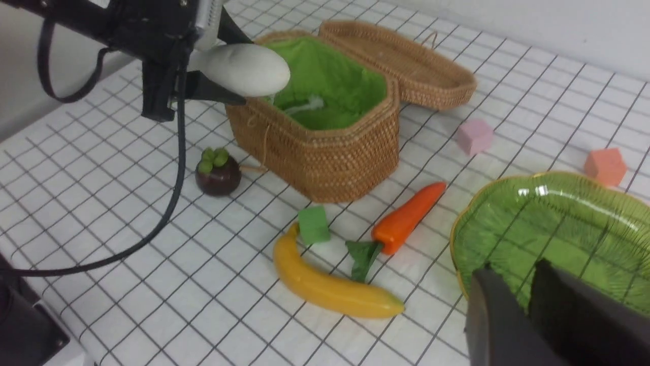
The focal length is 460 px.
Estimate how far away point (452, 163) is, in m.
0.669
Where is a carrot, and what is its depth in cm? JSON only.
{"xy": [393, 229], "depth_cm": 56.5}
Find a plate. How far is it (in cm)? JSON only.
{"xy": [547, 215], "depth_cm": 59.2}
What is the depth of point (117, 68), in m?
0.937
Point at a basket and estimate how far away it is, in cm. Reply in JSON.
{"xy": [412, 66], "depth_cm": 77.4}
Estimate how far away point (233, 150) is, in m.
0.737
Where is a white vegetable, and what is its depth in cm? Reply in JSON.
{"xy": [242, 66], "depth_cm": 42.2}
